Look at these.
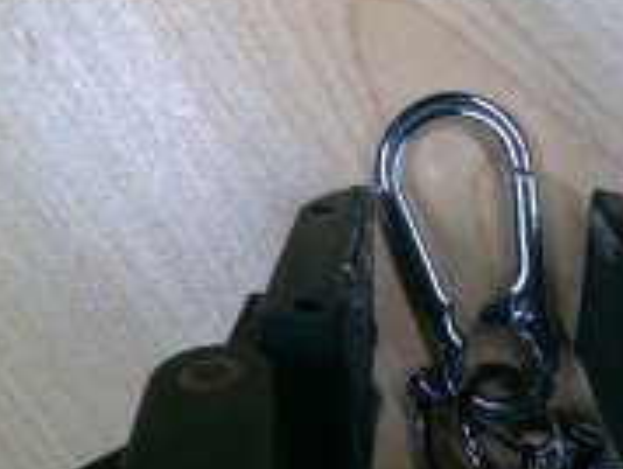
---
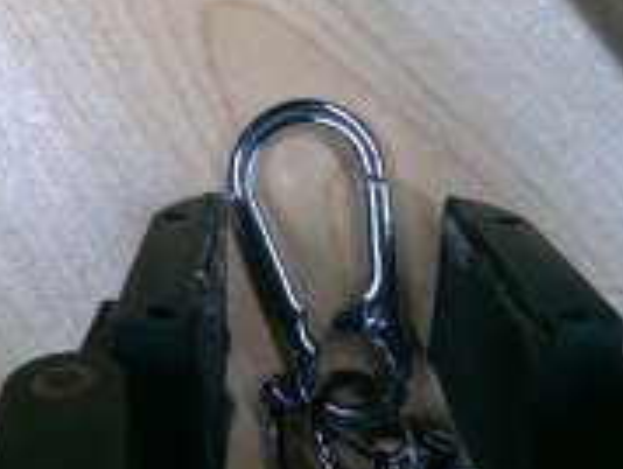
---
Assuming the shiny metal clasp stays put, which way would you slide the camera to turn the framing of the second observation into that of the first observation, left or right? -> Left
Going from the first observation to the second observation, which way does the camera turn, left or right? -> Right
